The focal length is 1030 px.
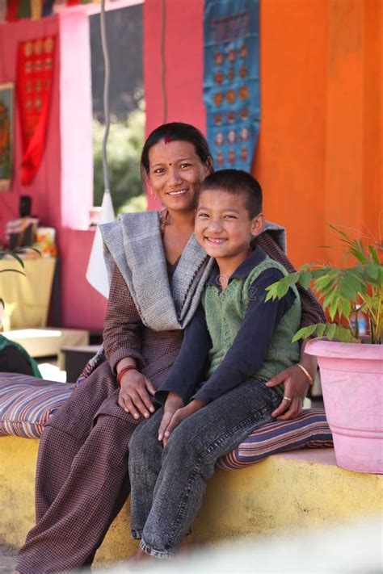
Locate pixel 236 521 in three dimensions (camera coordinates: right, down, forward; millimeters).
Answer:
(127, 664, 2914)

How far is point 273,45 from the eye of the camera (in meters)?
6.32

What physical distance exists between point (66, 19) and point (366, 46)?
11.4ft

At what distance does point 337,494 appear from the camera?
106 inches

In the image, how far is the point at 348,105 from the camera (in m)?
5.80

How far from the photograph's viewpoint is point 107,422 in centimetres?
300

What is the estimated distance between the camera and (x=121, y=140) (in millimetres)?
18562

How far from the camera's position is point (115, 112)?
1934 centimetres

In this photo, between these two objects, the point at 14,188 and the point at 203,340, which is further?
the point at 14,188

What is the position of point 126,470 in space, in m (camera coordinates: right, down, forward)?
(-0.19, 0.53, 2.97)

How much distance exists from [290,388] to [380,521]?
46 centimetres

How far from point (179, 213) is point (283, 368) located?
0.67 m

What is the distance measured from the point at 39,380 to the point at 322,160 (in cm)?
288

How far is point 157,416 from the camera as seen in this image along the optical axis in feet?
9.73

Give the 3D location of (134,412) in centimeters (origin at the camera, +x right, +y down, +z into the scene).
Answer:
(-17, 37, 300)

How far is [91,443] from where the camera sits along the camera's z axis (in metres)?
2.99

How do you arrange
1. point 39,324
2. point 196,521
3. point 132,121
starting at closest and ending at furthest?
point 196,521
point 39,324
point 132,121

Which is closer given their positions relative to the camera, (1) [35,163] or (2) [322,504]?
(2) [322,504]

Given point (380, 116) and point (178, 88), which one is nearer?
point (380, 116)

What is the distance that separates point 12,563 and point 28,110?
602 cm

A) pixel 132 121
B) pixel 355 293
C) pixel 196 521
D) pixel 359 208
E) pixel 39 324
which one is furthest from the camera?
pixel 132 121

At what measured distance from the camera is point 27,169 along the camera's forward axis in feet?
29.0

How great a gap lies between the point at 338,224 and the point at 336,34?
1.07m
